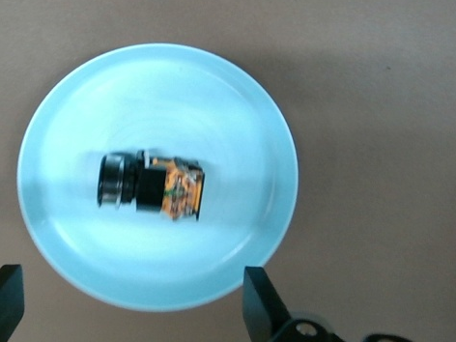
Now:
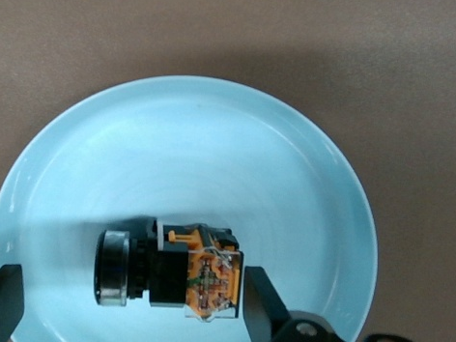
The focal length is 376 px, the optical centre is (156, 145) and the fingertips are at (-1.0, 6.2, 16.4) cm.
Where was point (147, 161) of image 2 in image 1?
[140, 107]
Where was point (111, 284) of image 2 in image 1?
[110, 191]
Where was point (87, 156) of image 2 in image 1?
[95, 101]
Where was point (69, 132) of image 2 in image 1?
[82, 82]
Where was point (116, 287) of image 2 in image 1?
[113, 193]
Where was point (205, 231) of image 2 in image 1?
[179, 160]
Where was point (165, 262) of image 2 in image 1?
[149, 177]
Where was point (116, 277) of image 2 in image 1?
[114, 187]
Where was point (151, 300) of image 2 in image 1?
[137, 206]
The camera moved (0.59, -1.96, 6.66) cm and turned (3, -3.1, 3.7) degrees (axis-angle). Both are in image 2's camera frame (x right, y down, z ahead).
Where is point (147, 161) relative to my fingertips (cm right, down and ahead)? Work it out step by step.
Match in image 1: (140, 107)
Lens distortion: small
Without the rotation = (140, 107) rotated by (-3, 3.1, -3.7) degrees = (159, 127)
Shift in y = 127 − 161 = -34 px
Pixels from centre = 127 − 145 = -18 px
Depth = (focal length × move down − pixels from centre × move ahead) / shift = (376 × (-1.96) − (-18) × 6.66) / (-34) = (-736.96 − (-119.88)) / (-34) = -617.08 / (-34) = 18.1 cm
Right of the camera = (x − centre x) × depth / focal length = (147 − 156) × 18.1 / 376 = -0.4 cm
Down from the camera = (y − centre y) × depth / focal length = (161 − 145) × 18.1 / 376 = 0.8 cm
From the fingertips = (right, down, depth) − fingertips = (-0.4, 0.8, 18.1) − (-1.0, 6.2, 16.4) = (0.6, -5.4, 1.7) cm
Is that point where the fingertips would close? no
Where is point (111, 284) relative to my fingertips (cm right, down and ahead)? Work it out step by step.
Match in image 1: (110, 191)
Lens distortion: small
Without the rotation = (110, 191) rotated by (-3, 3.1, -3.7) degrees = (134, 213)
Shift in y = 213 − 284 = -71 px
Pixels from centre = 213 − 145 = 68 px
Depth = (focal length × move down − pixels from centre × move ahead) / shift = (376 × (-1.96) − 68 × 6.66) / (-71) = (-736.96 − 452.88) / (-71) = -1189.84 / (-71) = 16.8 cm
Right of the camera = (x − centre x) × depth / focal length = (111 − 156) × 16.8 / 376 = -2.0 cm
Down from the camera = (y − centre y) × depth / focal length = (284 − 145) × 16.8 / 376 = 6.2 cm
From the fingertips = (right, down, depth) − fingertips = (-2.0, 6.2, 16.8) − (-1.0, 6.2, 16.4) = (-1.0, 0.0, 0.4) cm
Is that point where the fingertips would close? yes
